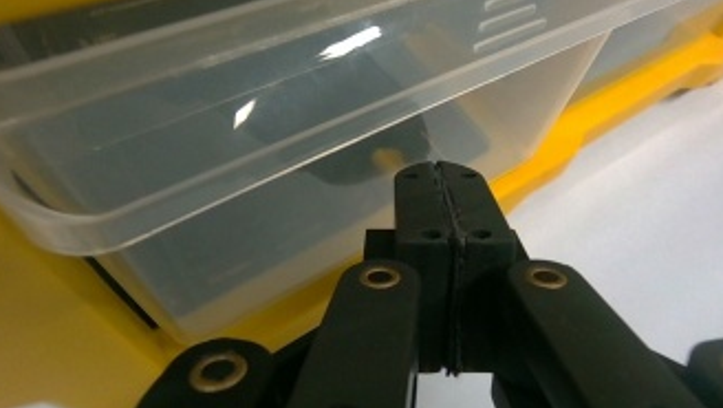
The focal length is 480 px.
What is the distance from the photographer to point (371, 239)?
0.094 meters

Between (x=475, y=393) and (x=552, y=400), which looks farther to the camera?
(x=475, y=393)

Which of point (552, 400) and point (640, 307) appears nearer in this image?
point (552, 400)

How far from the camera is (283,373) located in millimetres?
70

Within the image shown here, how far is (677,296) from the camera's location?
0.518 ft

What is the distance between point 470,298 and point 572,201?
112mm

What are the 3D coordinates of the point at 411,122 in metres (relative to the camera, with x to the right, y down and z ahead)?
(0.010, -0.017, 0.099)

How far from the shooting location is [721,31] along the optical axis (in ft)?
0.647

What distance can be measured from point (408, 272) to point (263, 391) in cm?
2.9

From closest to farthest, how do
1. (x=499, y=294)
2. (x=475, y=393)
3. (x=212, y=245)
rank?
(x=499, y=294) → (x=212, y=245) → (x=475, y=393)

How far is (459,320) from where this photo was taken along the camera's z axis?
0.086m

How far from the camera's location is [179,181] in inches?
3.01

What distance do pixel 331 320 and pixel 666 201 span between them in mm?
170

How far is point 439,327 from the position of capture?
0.087 meters

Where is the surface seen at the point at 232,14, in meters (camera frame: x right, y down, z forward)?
(-0.016, -0.024, 0.063)

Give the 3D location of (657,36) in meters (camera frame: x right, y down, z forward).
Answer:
(0.110, -0.062, 0.170)

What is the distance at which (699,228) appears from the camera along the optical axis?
0.175 metres

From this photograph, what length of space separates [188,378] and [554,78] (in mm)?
114

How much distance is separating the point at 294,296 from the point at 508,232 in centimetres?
6.1

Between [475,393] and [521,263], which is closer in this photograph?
[521,263]

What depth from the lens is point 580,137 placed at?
16.3 cm

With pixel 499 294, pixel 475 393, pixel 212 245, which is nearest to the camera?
pixel 499 294
